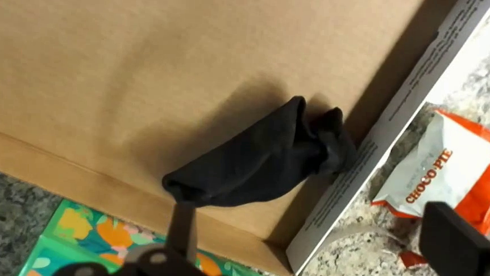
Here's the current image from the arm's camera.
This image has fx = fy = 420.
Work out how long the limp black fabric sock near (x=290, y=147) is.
Roughly 5.8 inches.

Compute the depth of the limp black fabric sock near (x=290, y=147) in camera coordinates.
Roughly 12.8 inches.

